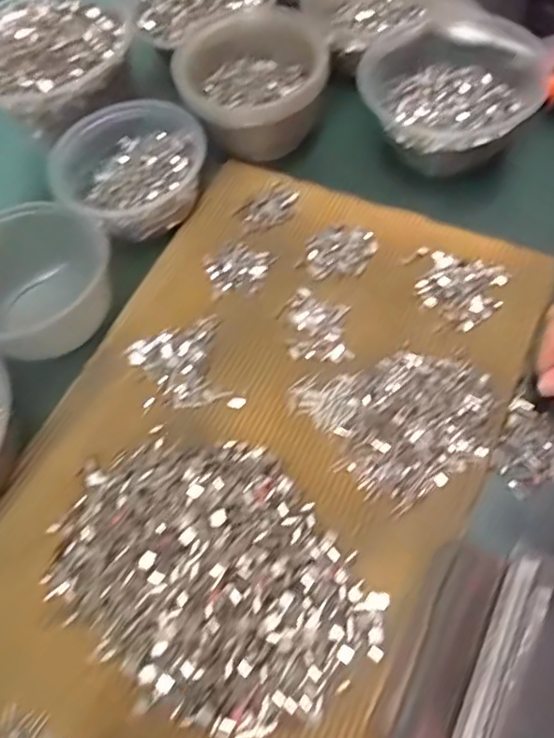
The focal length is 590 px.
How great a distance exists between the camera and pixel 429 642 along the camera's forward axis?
0.309 m

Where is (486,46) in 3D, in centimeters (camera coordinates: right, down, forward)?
(18.2, -27.9, 48.2)

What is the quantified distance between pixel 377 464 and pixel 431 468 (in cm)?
3.1

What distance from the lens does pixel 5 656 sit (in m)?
0.330

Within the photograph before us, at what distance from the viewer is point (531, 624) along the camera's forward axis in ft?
0.936

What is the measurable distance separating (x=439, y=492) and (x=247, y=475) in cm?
11.1

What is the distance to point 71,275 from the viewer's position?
0.430 m

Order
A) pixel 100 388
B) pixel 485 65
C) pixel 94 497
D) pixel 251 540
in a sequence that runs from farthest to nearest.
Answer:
pixel 485 65 → pixel 100 388 → pixel 94 497 → pixel 251 540

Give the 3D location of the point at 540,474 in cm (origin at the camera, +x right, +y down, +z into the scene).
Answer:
(15.3, 6.0, 34.3)

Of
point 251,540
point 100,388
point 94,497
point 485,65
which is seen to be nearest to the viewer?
point 251,540

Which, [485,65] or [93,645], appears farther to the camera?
[485,65]

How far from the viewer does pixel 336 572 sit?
32.6cm

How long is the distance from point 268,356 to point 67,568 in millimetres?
171

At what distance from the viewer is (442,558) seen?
12.87 inches

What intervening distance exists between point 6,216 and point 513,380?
0.358m

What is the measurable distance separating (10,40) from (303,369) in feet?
1.150

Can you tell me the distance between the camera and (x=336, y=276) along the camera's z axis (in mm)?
411

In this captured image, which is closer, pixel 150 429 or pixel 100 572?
pixel 100 572

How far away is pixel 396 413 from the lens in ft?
1.172

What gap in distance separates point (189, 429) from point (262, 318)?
0.295 feet

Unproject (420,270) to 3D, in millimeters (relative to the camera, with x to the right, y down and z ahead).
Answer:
(101, -70, 403)

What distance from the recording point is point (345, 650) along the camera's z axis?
310 mm
